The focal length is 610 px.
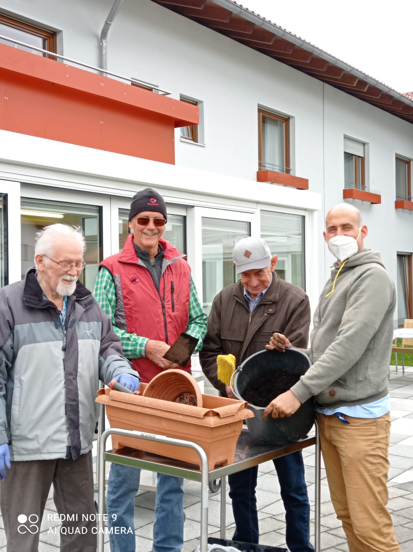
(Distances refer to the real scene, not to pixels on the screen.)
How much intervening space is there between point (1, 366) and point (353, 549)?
5.54 ft

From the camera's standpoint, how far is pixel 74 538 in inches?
109

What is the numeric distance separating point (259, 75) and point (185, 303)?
9.85 meters

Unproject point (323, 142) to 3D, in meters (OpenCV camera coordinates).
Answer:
(2.73, -3.11, 14.09)

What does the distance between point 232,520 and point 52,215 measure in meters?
2.73

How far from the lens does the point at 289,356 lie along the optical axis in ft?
9.00

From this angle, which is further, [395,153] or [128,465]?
[395,153]

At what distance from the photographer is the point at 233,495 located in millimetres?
3184

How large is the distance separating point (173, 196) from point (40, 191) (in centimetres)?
146

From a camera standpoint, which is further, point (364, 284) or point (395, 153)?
point (395, 153)

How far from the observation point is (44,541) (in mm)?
3627

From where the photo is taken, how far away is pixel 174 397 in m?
2.59

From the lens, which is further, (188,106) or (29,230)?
(188,106)

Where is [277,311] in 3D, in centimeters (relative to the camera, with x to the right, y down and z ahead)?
(36, 18, 307)

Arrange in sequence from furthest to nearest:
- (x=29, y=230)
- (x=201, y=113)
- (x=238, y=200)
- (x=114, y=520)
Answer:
(x=201, y=113)
(x=238, y=200)
(x=29, y=230)
(x=114, y=520)

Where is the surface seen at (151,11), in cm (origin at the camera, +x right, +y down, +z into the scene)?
(-89, -434, 994)

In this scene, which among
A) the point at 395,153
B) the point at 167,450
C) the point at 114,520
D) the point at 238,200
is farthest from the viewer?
the point at 395,153

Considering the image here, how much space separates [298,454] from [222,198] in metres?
3.75

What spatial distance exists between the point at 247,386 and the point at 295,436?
0.32 metres

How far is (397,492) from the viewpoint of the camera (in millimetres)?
4496

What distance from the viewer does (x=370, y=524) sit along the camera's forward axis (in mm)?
2455

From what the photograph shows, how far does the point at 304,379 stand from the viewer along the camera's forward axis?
8.00ft

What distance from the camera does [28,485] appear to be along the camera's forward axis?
258 centimetres
